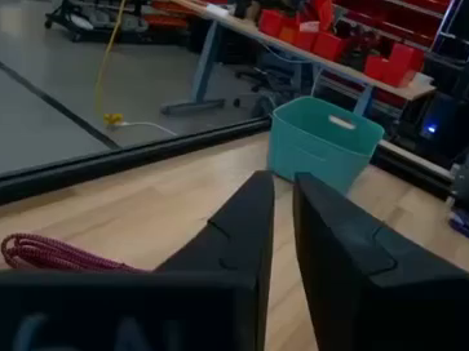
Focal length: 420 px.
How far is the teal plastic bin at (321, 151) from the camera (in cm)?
54.4
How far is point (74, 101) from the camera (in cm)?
273.0
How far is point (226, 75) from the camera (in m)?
4.478
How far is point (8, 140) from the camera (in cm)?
206.6
